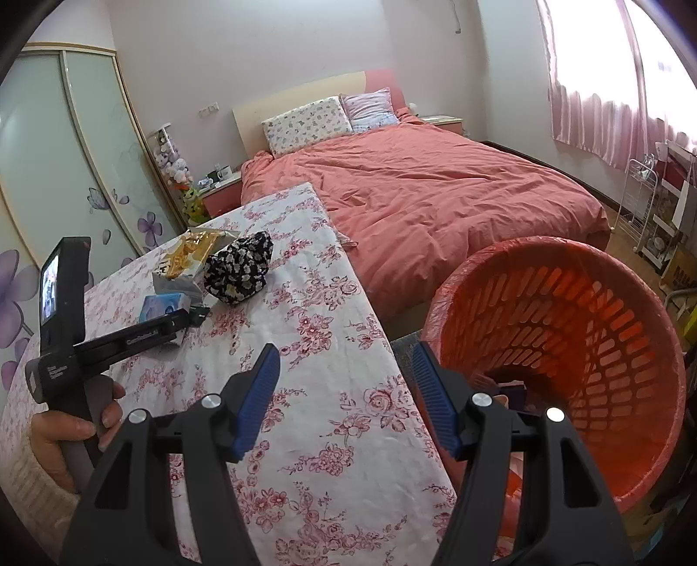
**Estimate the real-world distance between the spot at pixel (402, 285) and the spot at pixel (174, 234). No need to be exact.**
Measured in 3D, the distance from the spot at pixel (402, 285) to the spot at pixel (174, 234) is 2.28 m.

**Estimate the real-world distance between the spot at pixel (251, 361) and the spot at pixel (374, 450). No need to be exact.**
Measured in 3D, the distance from the spot at pixel (251, 361) to the spot at pixel (374, 450) is 0.12 m.

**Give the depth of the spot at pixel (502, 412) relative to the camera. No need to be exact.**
The estimated depth of the spot at pixel (502, 412) from the camera is 0.07 m.

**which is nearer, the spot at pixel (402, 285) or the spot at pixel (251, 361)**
Looking at the spot at pixel (402, 285) and the spot at pixel (251, 361), the camera sits closer to the spot at pixel (251, 361).

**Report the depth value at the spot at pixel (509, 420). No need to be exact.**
From the lens, the spot at pixel (509, 420) is about 0.06 m away.

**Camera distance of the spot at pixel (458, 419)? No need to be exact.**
The estimated depth of the spot at pixel (458, 419) from the camera is 0.07 m.

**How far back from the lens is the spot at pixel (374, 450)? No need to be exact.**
The image puts the spot at pixel (374, 450) at a depth of 0.13 m.

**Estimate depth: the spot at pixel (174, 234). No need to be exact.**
The camera sees the spot at pixel (174, 234) at a depth of 2.07 m.

